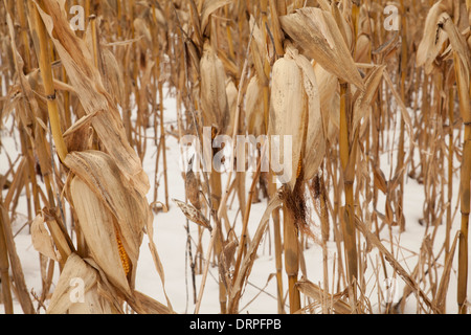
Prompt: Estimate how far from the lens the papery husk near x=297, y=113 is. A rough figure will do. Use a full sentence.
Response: In camera coordinates, the papery husk near x=297, y=113 has a depth of 4 feet.

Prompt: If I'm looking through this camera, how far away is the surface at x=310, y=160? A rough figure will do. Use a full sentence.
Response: The camera's distance to the surface at x=310, y=160 comes out to 4 feet.

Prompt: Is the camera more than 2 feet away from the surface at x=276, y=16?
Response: yes

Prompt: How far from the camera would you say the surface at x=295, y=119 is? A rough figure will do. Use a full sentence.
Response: Along the camera's viewing axis, the surface at x=295, y=119 is 4 feet out.

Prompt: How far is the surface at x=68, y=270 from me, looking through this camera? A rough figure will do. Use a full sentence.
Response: The picture puts the surface at x=68, y=270 at a depth of 4 feet.

